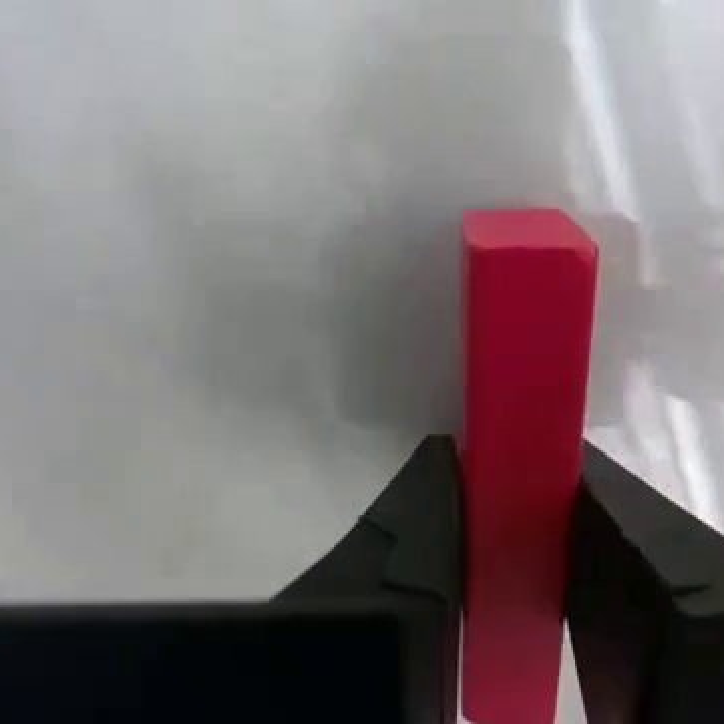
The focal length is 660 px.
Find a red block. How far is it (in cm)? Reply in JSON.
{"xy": [529, 344], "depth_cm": 7.8}
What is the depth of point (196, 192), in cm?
10.2
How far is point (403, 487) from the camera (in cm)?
8.5
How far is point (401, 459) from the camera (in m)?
0.117
